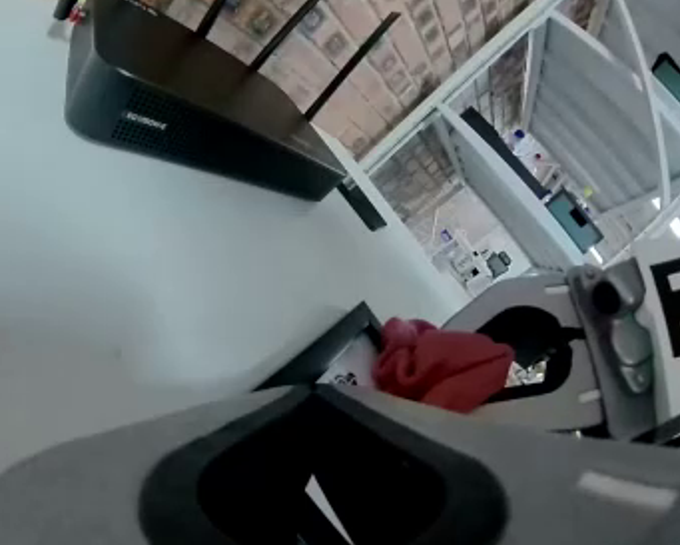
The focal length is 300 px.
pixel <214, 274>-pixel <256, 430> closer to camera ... Pixel <256, 430>
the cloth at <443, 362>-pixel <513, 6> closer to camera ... The cloth at <443, 362>
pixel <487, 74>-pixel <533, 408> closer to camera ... Pixel <533, 408>
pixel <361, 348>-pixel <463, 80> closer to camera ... Pixel <361, 348>
